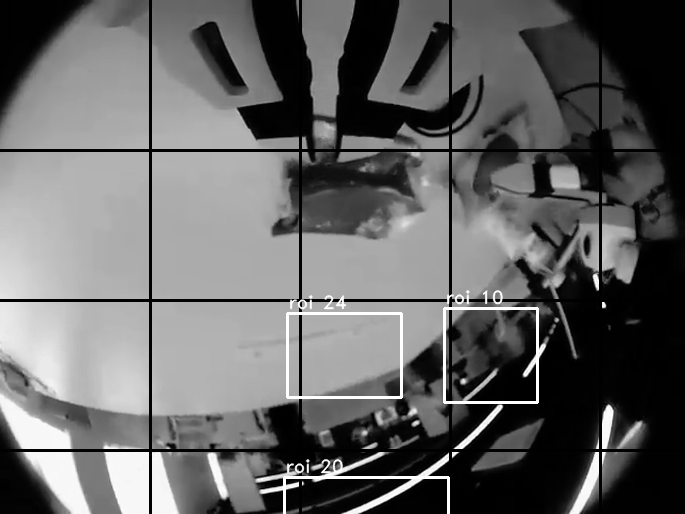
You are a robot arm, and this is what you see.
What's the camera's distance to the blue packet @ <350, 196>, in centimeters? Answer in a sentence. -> Relative to the camera, the blue packet @ <350, 196> sits at a depth of 17.5 centimeters.
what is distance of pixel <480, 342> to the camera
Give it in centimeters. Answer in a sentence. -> Pixel <480, 342> is at a depth of 365.8 centimeters.
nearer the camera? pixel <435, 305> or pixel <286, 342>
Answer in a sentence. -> Comparing pixel <435, 305> with pixel <286, 342>, the nearer to the camera is pixel <286, 342>.
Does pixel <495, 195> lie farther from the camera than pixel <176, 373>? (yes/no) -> no
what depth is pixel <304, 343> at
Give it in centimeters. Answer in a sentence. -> In camera coordinates, pixel <304, 343> has a depth of 39.4 centimeters.
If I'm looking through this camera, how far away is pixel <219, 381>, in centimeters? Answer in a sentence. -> The distance between the lens and pixel <219, 381> is 41.5 centimeters.
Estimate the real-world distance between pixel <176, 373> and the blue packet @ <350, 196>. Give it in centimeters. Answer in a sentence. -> The segment joining pixel <176, 373> and the blue packet @ <350, 196> has a length of 45.0 centimeters.
